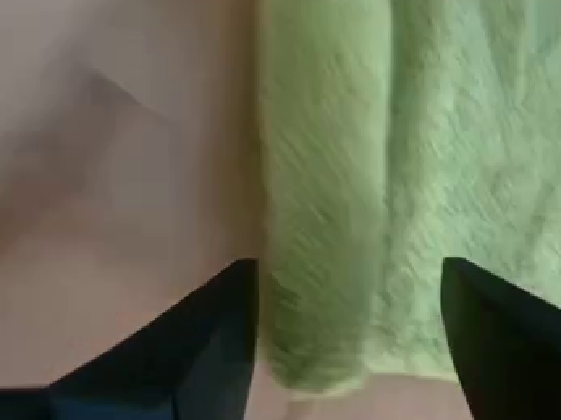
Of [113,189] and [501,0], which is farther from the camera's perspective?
[501,0]

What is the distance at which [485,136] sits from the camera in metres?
0.159

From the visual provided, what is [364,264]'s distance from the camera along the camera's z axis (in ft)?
0.415

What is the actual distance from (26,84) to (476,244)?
0.126 meters

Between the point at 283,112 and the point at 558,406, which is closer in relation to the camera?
the point at 558,406

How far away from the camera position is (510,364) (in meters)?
0.077

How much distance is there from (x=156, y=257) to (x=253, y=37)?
0.192 feet

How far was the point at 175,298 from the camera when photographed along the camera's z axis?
11.6cm

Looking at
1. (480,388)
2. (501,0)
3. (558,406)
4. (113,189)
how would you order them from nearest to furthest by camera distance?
(558,406)
(480,388)
(113,189)
(501,0)

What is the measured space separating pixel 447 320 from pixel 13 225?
3.35 inches

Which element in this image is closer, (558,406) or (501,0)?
(558,406)

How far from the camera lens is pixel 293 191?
0.397 feet

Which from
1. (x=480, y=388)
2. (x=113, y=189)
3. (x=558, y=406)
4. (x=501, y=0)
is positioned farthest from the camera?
(x=501, y=0)

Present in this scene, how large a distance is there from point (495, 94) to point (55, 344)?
0.462ft

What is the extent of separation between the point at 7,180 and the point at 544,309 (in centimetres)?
9.7

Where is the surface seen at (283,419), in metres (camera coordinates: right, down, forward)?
(0.001, 0.050, 0.126)

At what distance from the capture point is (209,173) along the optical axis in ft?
0.399

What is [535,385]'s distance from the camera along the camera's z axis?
7.0cm

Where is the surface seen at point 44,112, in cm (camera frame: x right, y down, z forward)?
(-4.7, -2.0, 10.6)

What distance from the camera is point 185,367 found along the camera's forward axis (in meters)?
0.064

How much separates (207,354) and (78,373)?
1.6 centimetres

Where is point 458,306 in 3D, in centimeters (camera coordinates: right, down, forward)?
(3.2, 1.7, 9.4)

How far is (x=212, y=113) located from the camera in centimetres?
12.3
